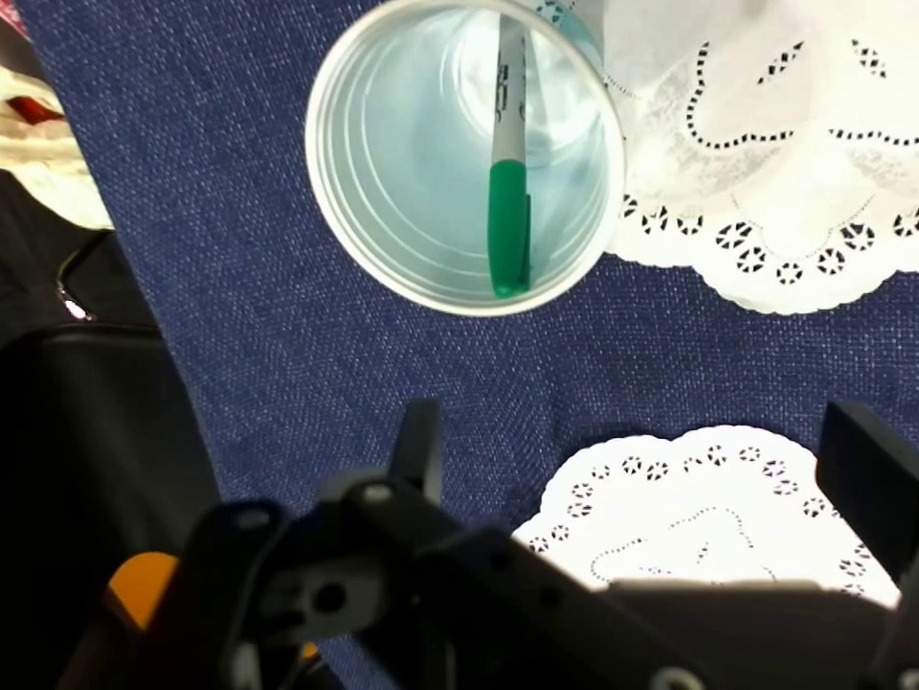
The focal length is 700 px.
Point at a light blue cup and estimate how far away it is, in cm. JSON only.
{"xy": [399, 193], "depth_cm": 24.6}
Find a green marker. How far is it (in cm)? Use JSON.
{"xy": [509, 158], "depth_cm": 24.6}
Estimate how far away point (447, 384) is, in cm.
40.5
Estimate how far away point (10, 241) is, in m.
1.341
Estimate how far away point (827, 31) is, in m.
0.271
